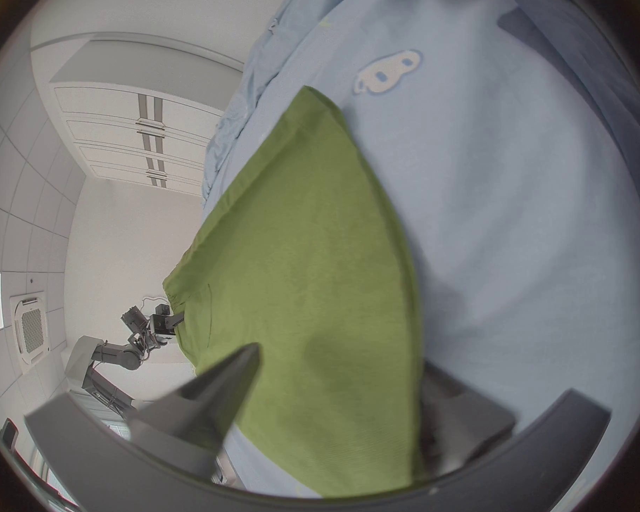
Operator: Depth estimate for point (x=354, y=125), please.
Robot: The depth is 10 cm.
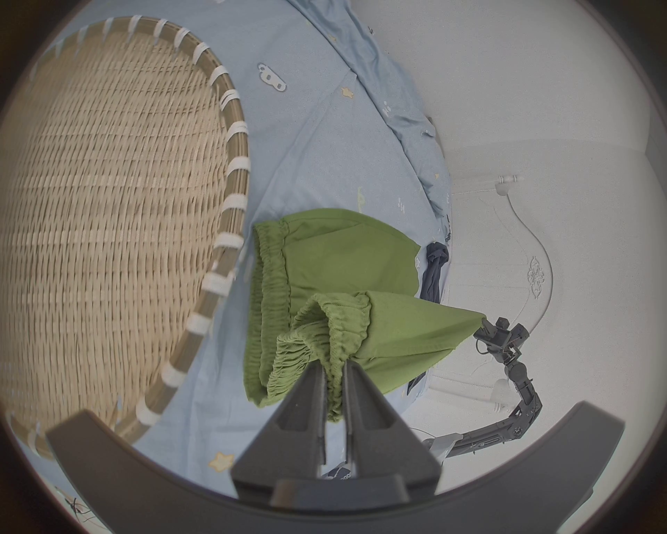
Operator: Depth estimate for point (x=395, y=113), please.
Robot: The depth is 40 cm.
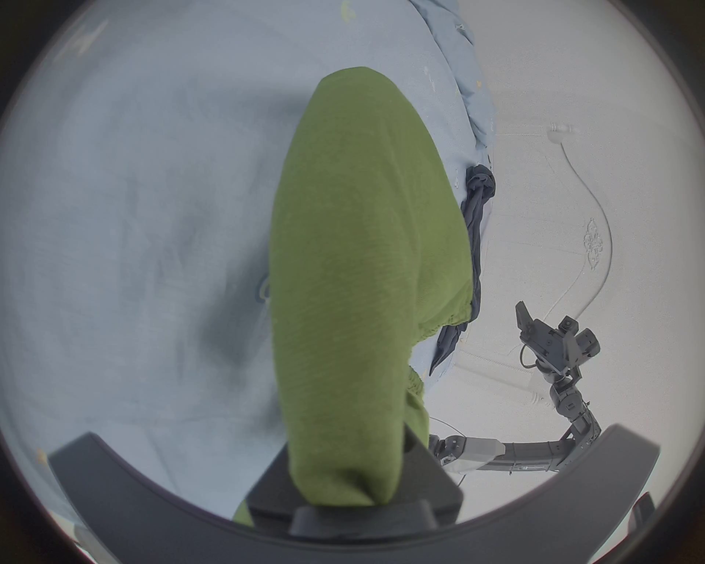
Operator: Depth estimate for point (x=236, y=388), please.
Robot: The depth is 10 cm.
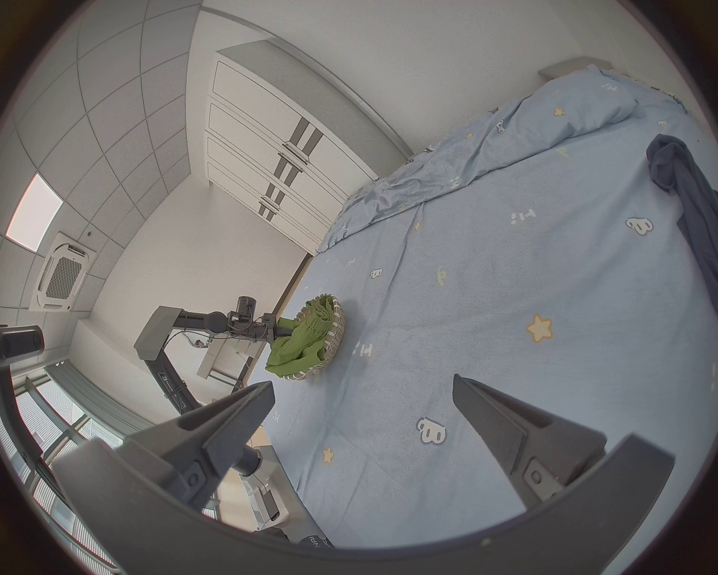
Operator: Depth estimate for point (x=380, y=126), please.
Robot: The depth is 128 cm.
